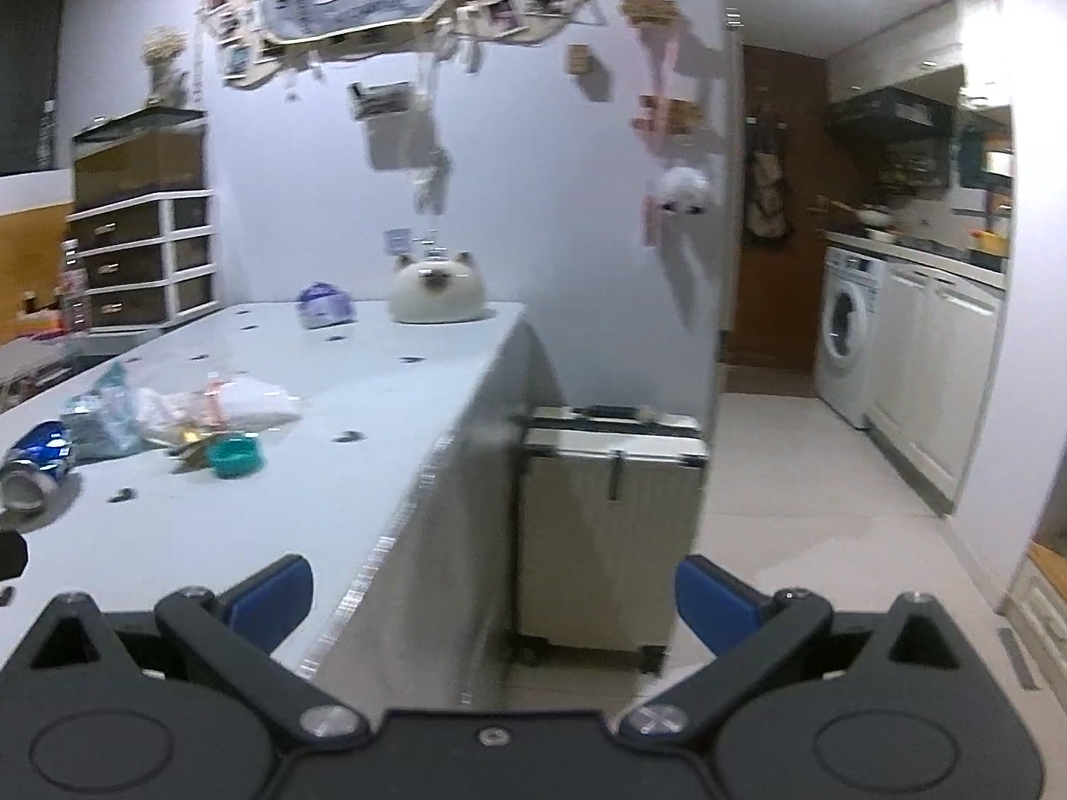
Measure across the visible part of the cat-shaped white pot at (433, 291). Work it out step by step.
Real span ≈ 16.3 cm
Edges: (391, 291), (484, 285)
Span in the image = √((484 − 391)² + (291 − 285)²) = 93 px
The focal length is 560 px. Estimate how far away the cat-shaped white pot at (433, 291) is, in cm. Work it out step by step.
Depth = focal length × real span / span in the image = 560 × 16.3 / 93 = 98.2 cm
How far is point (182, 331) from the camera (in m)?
0.99
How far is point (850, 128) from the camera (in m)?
2.33
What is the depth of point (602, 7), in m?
0.86
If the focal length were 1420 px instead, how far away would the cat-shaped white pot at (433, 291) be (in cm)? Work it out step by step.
Depth = focal length × real span / span in the image = 1420 × 16.3 / 93 = 248.9 cm
